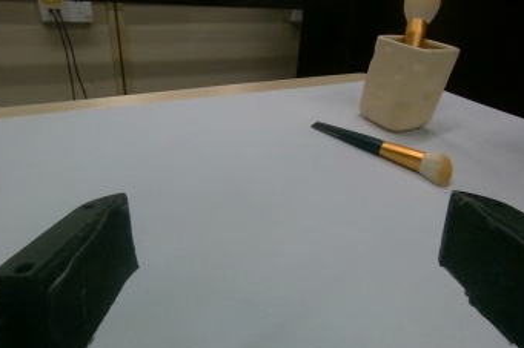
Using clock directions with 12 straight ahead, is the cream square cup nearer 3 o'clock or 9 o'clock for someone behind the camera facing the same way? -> 3 o'clock.
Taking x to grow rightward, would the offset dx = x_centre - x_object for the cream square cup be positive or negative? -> Negative.
